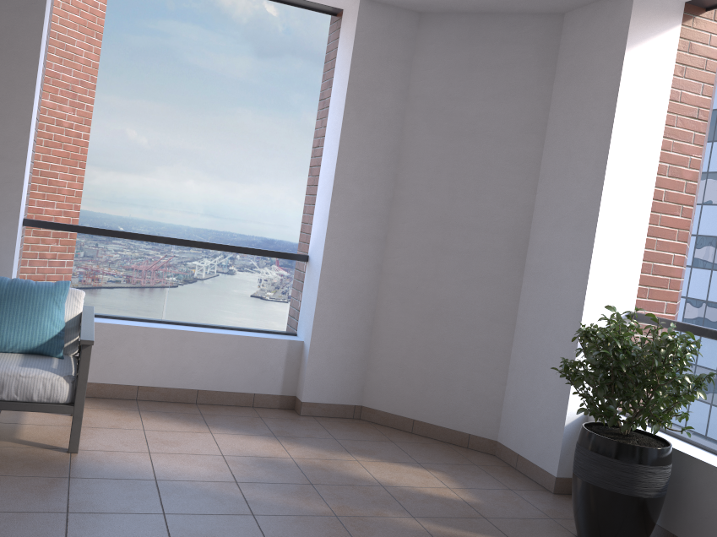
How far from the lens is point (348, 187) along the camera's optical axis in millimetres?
5172

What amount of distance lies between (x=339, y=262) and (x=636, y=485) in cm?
244

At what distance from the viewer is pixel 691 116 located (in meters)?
4.44

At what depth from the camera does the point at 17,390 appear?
368 centimetres

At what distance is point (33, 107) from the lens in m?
4.44

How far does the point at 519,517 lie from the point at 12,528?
2422mm

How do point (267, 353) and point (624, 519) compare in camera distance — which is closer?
point (624, 519)

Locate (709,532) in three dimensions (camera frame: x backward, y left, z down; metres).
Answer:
(-3.53, -1.62, 1.22)

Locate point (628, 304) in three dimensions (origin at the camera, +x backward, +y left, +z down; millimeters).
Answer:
(-4416, -1569, 208)

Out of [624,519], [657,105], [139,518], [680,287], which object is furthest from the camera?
[680,287]

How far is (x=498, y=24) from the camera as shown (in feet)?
16.4

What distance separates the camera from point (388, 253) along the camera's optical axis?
5.30 meters

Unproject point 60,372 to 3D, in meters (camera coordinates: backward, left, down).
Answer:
(-3.81, 1.54, 0.54)

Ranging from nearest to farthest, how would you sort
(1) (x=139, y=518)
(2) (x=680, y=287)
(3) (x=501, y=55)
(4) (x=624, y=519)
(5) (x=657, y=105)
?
(1) (x=139, y=518) → (4) (x=624, y=519) → (5) (x=657, y=105) → (2) (x=680, y=287) → (3) (x=501, y=55)

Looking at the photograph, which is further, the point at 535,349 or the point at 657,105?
the point at 535,349

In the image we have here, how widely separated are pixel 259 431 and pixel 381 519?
1356mm

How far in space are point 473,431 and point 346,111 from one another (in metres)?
2.33

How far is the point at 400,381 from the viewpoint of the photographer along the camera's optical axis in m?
5.25

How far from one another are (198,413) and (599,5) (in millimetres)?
3559

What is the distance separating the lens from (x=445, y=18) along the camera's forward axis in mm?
5150

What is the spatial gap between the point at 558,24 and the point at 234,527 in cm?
362

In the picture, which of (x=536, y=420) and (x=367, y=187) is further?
(x=367, y=187)

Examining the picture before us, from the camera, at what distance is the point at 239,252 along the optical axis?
5284 mm
